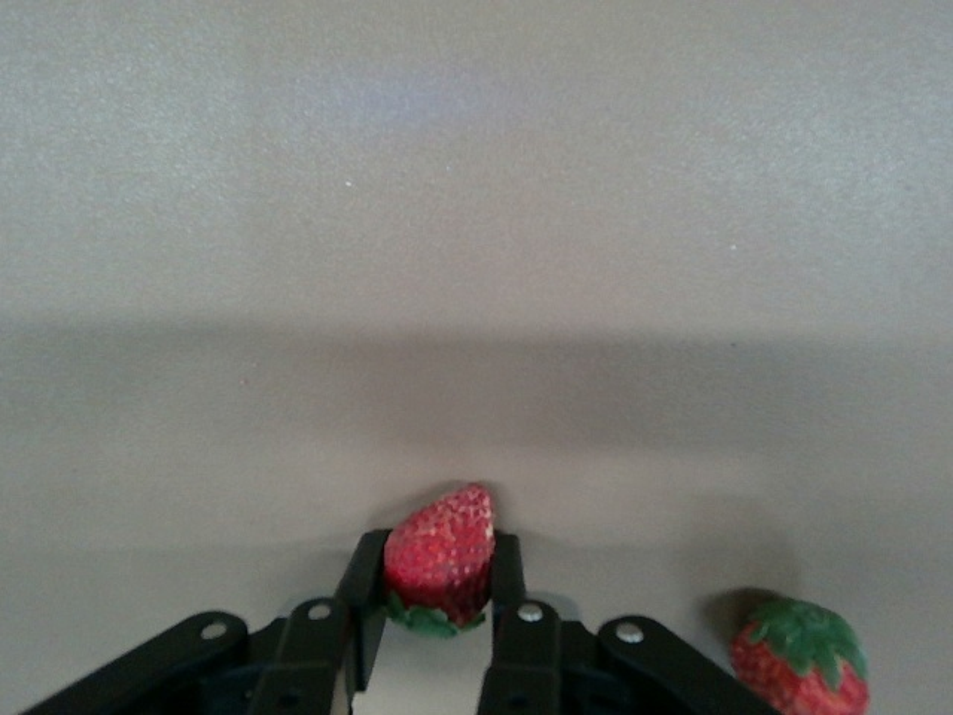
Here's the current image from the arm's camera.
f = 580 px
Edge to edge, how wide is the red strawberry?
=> approximately 0.026 metres
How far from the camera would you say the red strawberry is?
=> approximately 0.136 metres
